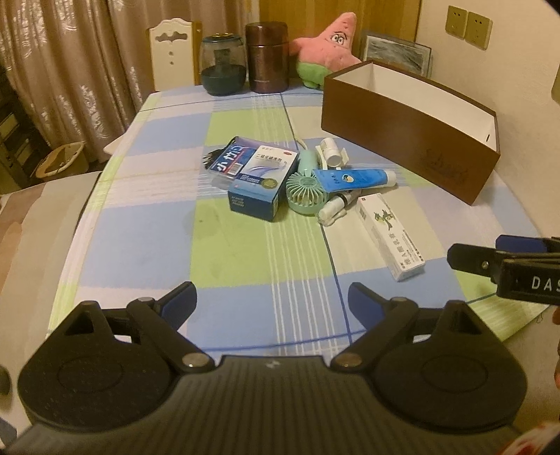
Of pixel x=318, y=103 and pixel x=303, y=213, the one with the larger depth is pixel x=318, y=103.
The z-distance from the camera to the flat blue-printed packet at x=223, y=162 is 0.395 m.
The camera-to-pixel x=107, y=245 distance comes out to 0.331 m.
